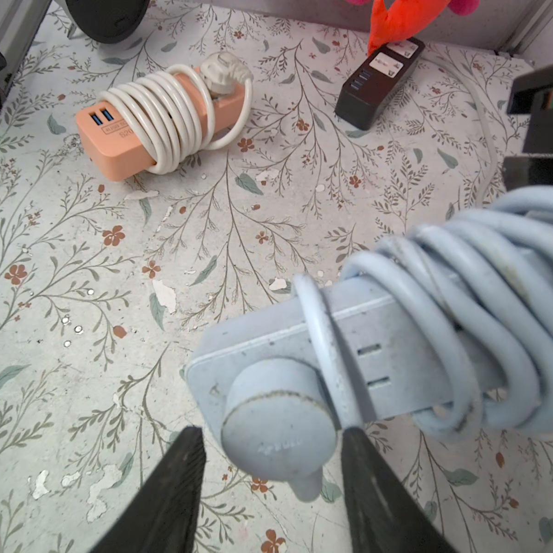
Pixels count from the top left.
With two side-by-side cameras at this spot, which would have the bigger pixel offset between views: the peach strip at column 115, row 138 or the plug?

the plug

In the OpenGL convention, where the camera looks down the negative z axis, which object has the more negative z value, the plug or the peach strip at column 115, row 138?

the peach strip

If each half of the frame held a separate inventory, which half's inventory, right or left, would contain the peach strip at column 115, row 138?

left

After the plug and the peach strip at column 115, row 138 trade places, the plug ends up on which side of where it started in the image, left or right?

left

The black strip at column 373, row 91 should sit in the middle of the final image. Adding canvas is not allowed, only trimming: which side, right or left?

left

Suppose this picture is shown in a mirrored, selfie-style preview. Does the plug appear on the left or right side of the black strip at column 373, row 91?

right

